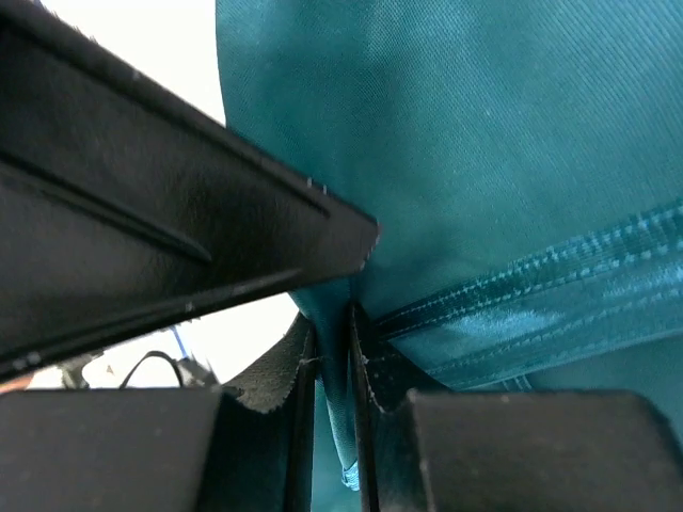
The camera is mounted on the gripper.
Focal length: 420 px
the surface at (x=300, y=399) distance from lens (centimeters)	7.9
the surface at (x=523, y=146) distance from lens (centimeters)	8.8
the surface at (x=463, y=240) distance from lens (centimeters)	10.4
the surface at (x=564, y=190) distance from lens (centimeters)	8.8
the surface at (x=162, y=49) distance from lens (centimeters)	17.6
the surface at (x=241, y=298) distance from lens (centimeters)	8.0
